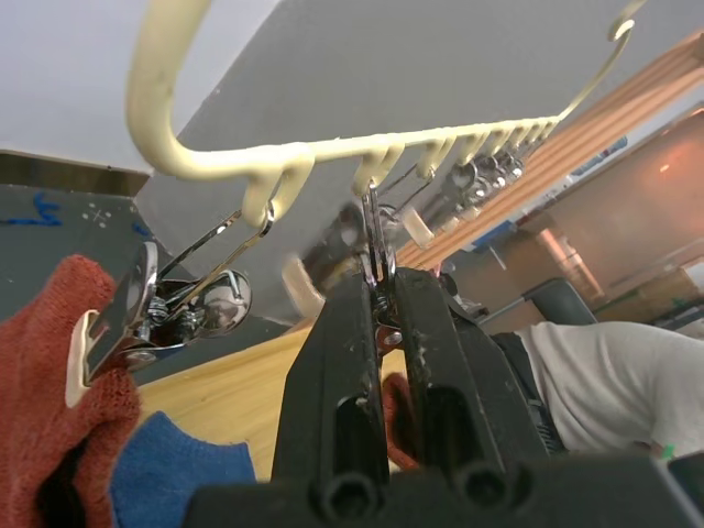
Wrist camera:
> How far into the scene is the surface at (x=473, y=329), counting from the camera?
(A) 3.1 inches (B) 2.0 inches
(A)
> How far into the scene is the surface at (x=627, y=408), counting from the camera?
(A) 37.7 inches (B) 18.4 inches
(A)
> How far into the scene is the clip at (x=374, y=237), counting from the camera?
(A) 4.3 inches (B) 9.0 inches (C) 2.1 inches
(A)
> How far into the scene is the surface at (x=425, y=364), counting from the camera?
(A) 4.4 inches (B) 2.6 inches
(B)
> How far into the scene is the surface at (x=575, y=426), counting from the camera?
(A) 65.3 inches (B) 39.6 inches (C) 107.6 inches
(B)
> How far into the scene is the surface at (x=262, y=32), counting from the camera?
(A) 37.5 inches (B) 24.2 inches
(A)
